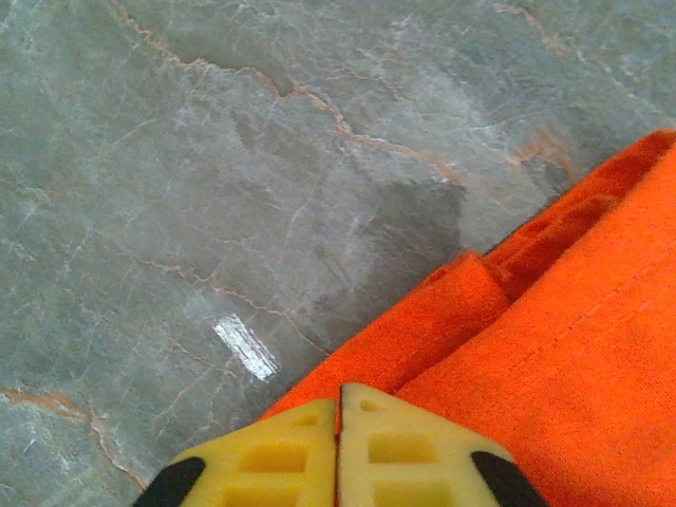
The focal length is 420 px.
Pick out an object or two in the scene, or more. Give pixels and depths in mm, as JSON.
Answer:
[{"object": "orange cloth", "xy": [570, 349], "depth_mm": 94}]

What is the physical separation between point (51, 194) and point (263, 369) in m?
0.085

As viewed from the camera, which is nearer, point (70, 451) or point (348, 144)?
point (348, 144)

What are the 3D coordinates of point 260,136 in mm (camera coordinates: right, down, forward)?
(-20, -32, 115)

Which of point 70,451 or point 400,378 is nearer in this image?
point 400,378

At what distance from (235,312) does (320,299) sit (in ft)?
0.084

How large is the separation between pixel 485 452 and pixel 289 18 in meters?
0.111

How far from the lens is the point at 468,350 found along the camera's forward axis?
0.095 metres

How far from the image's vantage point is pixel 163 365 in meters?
0.125

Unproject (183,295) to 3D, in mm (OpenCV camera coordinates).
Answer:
(-44, 12, 122)

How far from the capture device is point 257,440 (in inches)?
2.78

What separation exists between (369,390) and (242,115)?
0.261 feet

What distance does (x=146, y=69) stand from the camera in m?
0.119

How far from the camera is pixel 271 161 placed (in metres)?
0.115

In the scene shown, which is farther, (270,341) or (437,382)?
(270,341)

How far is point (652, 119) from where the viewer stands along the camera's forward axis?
9.8 cm

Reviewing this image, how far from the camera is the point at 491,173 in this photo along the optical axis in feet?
0.346

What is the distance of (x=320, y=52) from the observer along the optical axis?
0.361 ft
